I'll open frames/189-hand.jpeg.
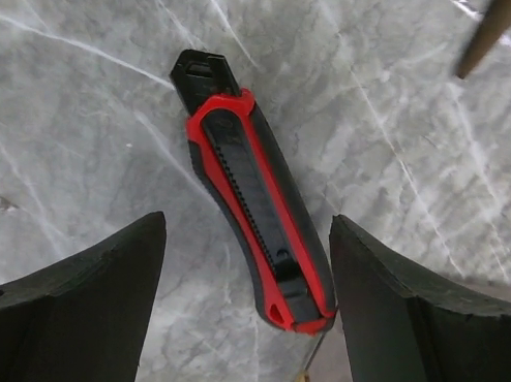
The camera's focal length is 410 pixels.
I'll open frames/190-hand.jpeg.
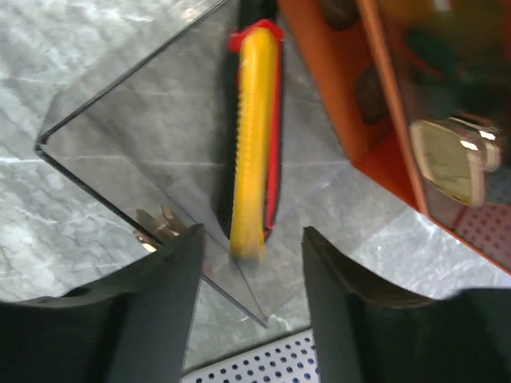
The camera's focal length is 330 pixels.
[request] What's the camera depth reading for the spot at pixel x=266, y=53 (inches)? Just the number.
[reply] 5.7
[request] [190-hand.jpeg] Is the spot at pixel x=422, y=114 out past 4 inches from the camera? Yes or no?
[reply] yes
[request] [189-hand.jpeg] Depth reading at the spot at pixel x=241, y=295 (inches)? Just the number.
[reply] 8.8
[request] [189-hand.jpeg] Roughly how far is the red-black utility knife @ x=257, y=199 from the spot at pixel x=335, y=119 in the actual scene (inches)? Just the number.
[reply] 1.7
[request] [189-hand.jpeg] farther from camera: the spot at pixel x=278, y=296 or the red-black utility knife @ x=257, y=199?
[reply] spot at pixel x=278, y=296
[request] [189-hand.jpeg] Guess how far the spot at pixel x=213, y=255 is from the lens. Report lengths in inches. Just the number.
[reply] 8.0
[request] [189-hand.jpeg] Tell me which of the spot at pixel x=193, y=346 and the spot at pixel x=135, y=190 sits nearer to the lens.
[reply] spot at pixel x=135, y=190
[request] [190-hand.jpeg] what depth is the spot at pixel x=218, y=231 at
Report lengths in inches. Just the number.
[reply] 9.5
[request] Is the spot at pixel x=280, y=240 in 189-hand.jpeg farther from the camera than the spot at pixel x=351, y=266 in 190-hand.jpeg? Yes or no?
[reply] yes
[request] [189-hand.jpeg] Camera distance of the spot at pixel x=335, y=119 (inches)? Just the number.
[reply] 6.2
